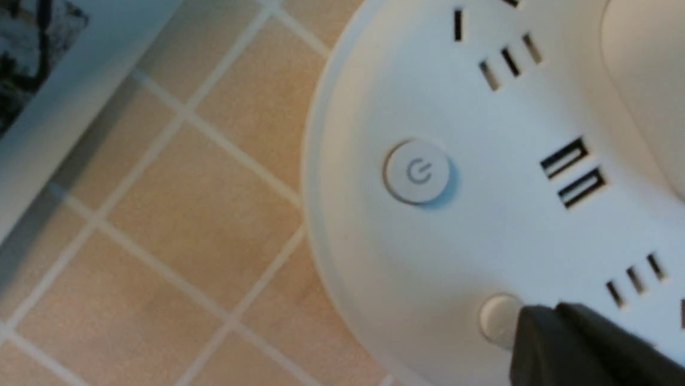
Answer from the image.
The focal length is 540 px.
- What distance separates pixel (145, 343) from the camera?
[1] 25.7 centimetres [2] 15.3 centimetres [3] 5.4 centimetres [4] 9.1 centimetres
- [2]
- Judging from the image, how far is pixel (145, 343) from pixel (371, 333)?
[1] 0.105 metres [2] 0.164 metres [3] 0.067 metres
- [3]
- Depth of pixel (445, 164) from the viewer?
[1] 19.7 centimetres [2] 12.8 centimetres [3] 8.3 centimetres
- [2]
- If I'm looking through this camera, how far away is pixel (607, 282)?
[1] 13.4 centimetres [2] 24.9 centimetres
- [1]
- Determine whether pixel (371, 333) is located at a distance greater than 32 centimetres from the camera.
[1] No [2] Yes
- [1]
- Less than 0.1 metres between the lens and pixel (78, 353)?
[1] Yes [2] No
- [2]
